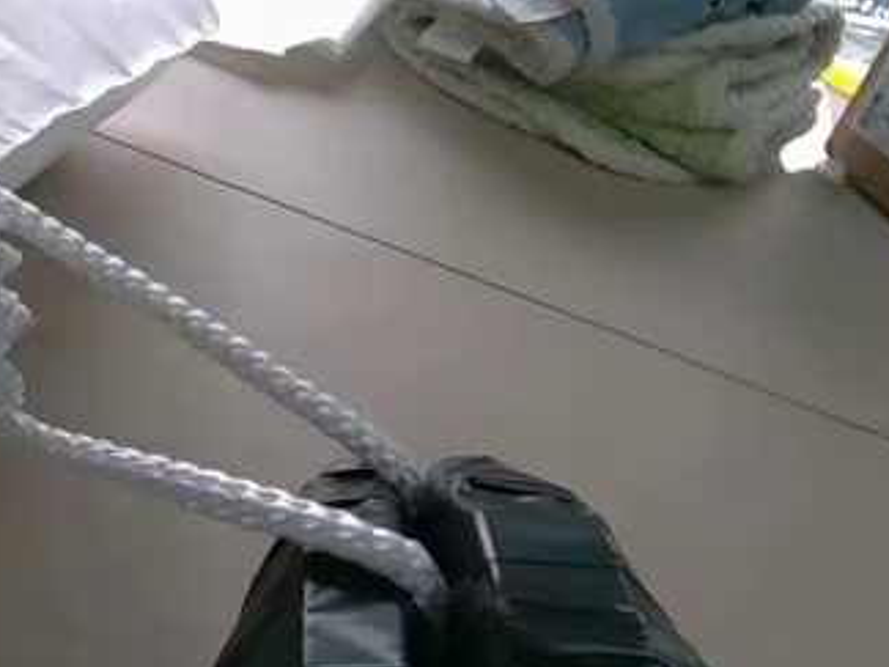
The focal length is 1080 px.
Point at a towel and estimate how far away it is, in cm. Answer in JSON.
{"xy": [695, 111], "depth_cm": 34.3}
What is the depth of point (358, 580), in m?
0.073
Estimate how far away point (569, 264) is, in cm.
29.3
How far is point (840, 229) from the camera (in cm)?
35.5
